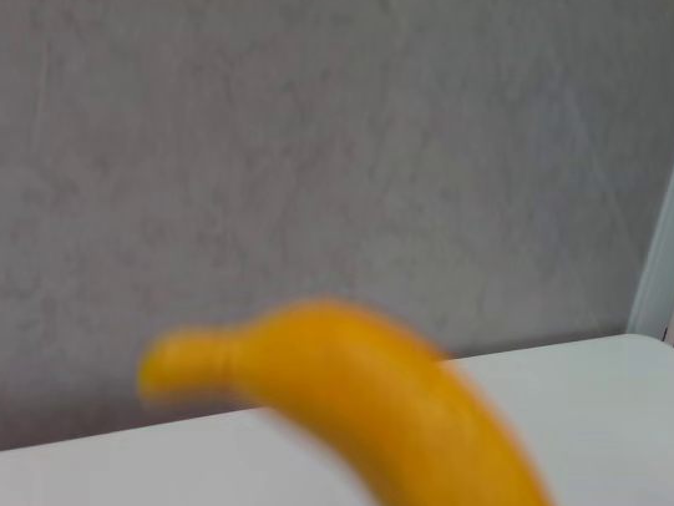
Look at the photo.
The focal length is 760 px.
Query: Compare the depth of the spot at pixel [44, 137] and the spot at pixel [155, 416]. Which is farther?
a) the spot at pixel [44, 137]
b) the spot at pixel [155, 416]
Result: b
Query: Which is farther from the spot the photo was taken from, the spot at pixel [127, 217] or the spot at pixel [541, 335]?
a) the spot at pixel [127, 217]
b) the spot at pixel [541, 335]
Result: b
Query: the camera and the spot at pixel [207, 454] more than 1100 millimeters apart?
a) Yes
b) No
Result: b
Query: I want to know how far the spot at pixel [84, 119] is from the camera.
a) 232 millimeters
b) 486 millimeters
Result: b
